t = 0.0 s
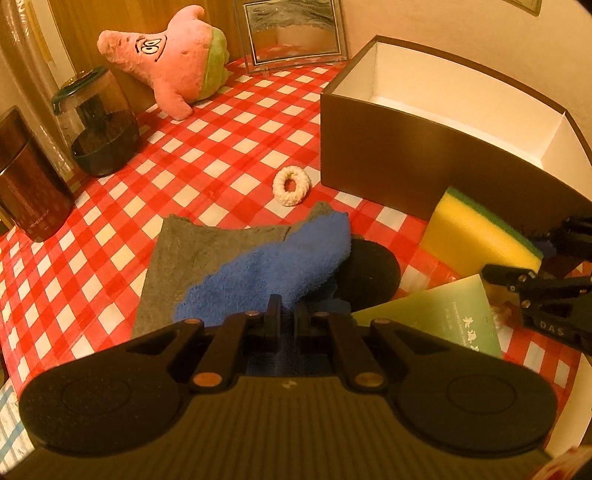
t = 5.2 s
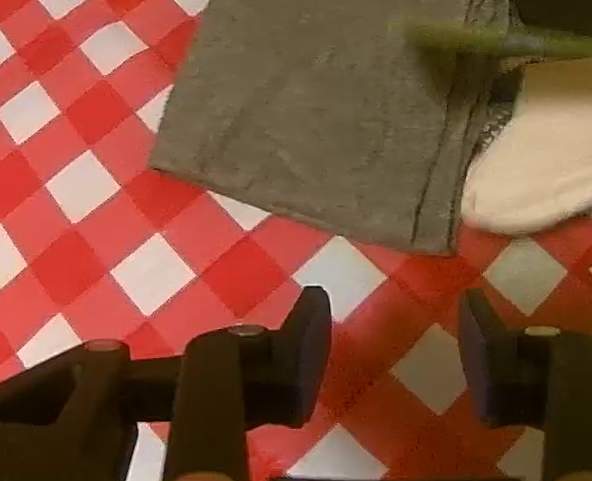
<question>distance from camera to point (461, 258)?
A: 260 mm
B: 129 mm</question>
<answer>A</answer>
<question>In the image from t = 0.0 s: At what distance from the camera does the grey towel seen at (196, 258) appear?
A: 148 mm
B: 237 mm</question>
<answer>B</answer>
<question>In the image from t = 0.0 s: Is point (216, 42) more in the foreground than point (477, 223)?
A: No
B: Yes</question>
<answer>A</answer>
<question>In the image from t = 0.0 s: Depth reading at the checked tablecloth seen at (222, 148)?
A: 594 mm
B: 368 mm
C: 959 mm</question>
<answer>B</answer>
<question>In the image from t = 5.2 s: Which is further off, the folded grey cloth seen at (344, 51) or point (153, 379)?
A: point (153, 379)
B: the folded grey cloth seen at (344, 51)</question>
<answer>B</answer>
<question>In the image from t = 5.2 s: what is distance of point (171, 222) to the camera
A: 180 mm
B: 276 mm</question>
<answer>B</answer>
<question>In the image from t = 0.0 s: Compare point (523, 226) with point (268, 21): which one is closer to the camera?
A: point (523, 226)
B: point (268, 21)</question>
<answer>A</answer>
